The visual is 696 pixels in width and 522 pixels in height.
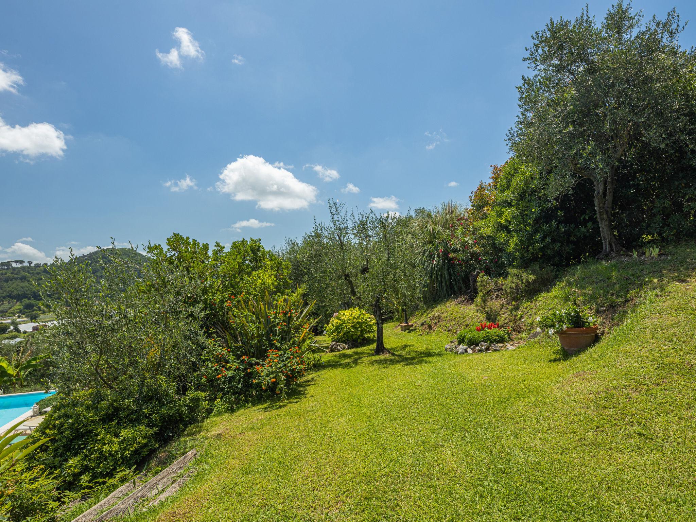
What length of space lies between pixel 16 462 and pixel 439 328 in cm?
1207

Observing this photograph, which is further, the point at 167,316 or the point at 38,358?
the point at 38,358

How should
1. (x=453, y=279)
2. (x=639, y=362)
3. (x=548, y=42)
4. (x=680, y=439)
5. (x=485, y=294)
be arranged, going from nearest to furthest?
1. (x=680, y=439)
2. (x=639, y=362)
3. (x=548, y=42)
4. (x=485, y=294)
5. (x=453, y=279)

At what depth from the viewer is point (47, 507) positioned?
3695 mm

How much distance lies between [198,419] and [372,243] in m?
7.41

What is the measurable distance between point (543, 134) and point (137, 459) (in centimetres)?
1218

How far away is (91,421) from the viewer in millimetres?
5426

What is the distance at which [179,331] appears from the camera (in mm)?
6875

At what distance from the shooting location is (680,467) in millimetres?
3021

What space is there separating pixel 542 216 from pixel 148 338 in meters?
12.1

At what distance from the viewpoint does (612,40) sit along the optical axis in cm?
820

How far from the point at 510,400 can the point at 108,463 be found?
6.68 meters

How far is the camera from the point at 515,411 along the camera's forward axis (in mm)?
4738

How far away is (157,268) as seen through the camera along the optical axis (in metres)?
7.93

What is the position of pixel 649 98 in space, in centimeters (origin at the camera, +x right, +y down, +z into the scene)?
(768, -414, 772)

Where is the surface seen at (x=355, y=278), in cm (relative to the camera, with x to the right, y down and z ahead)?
(29, 67, 1159)

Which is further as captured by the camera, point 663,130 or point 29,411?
point 29,411

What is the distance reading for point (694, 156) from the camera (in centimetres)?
798

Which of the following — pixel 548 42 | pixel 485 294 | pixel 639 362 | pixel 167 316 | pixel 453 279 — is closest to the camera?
pixel 639 362

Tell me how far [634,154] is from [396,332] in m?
11.1

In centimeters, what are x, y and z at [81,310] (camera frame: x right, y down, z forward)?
(-503, 94, 571)

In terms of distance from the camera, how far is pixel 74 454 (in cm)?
508
